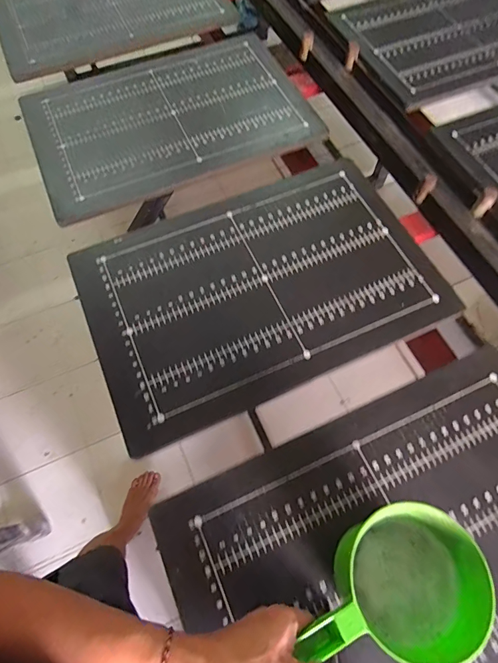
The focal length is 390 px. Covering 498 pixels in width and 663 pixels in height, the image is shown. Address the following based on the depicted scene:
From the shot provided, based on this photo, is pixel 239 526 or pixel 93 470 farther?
pixel 93 470

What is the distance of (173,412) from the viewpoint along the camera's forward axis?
0.601m

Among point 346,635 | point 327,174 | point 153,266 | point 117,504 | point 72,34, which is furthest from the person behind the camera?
point 117,504

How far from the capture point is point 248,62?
0.978 metres

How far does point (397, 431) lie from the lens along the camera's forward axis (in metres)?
0.590

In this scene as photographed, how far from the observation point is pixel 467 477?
1.852 ft

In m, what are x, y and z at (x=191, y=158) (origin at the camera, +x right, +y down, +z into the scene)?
(-0.122, -0.367, 0.831)

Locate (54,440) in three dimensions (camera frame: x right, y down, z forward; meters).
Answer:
(-0.744, 0.419, 1.501)

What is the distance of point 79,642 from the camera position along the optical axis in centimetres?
30.4

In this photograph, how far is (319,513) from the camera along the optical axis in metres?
0.540

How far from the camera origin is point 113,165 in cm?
82.8

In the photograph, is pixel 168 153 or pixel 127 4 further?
pixel 127 4

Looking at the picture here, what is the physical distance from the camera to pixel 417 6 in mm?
1080

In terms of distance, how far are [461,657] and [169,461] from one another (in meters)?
1.125

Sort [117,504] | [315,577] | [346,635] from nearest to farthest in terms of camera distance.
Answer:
[346,635]
[315,577]
[117,504]

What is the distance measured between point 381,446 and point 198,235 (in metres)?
0.486

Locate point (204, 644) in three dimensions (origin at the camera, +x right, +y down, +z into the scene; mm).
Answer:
(-37, 264, 329)

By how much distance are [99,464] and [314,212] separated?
119.9cm

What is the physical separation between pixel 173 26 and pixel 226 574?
128.2 centimetres

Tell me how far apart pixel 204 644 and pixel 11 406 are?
152.5 cm

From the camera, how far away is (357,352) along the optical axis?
0.644 meters

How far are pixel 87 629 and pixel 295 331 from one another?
46.8 centimetres

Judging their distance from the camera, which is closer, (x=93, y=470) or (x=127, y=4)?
(x=127, y=4)
